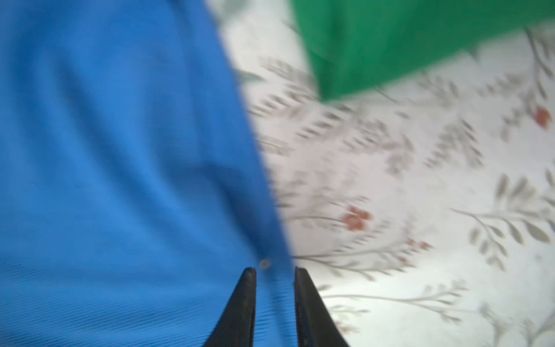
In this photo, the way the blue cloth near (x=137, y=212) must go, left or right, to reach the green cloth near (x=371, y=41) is right.
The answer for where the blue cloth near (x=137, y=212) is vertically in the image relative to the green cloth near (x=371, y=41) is down.
